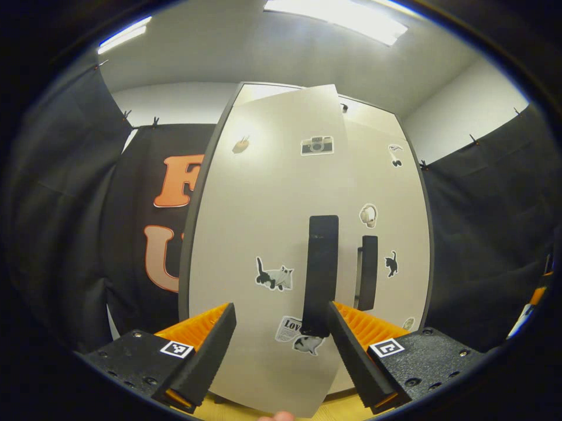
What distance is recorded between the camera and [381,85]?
1177 millimetres

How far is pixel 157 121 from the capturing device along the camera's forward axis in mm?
869

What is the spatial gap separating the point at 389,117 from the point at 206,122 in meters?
0.99

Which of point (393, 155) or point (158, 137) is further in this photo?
point (158, 137)

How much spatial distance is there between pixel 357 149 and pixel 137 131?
119.0 centimetres

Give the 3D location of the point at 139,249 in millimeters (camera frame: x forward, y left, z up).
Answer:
(651, 642, -196)

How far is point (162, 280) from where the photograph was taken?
0.65 m

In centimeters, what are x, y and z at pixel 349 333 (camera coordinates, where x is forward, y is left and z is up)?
(8.7, -4.3, -8.7)

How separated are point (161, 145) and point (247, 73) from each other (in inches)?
48.95

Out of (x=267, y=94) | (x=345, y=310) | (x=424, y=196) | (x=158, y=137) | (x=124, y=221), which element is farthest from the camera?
(x=158, y=137)

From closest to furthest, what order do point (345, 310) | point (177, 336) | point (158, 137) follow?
point (177, 336) < point (345, 310) < point (158, 137)

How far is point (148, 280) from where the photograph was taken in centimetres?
63.1

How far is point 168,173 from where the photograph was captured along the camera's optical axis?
0.77m

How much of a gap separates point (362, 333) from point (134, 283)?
0.95 meters

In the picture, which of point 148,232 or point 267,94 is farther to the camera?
point 148,232

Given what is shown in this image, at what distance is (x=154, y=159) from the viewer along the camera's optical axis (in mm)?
780

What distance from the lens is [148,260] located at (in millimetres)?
650

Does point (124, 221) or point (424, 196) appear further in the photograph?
point (124, 221)

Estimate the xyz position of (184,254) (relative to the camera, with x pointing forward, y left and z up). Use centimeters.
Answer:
(27.0, 15.8, -8.2)

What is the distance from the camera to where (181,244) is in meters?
0.70

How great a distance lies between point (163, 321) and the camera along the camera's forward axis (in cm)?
61.2

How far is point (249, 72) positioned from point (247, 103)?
152.1cm

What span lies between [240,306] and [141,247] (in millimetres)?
706
